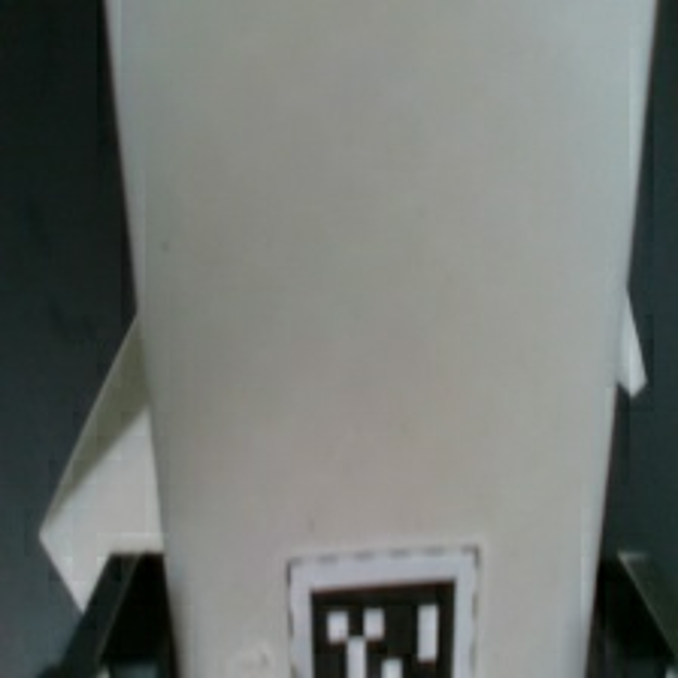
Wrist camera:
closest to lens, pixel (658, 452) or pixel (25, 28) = pixel (25, 28)
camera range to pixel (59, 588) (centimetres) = 25
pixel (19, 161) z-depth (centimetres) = 21
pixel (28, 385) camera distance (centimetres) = 23
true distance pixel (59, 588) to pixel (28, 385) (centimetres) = 6
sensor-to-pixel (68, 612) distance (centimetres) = 25
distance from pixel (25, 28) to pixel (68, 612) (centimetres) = 16
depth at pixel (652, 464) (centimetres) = 28
